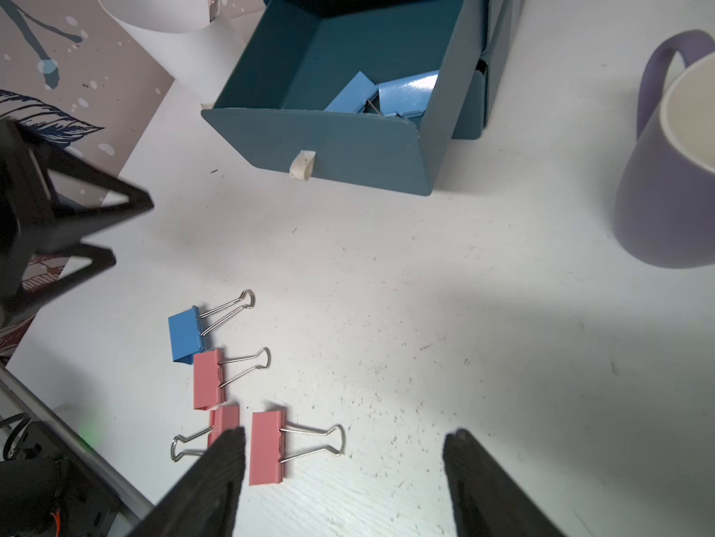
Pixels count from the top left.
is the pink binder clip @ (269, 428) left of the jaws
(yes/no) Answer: Yes.
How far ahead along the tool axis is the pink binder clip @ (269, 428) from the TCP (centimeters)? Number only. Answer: 11.5
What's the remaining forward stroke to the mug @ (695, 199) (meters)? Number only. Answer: 0.087
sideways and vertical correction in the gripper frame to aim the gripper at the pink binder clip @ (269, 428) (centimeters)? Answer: 6.3 to the left / 14.3 down
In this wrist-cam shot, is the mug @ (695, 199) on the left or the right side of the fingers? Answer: right
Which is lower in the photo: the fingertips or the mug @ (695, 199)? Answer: The fingertips.
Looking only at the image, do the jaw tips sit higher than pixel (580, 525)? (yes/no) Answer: Yes.
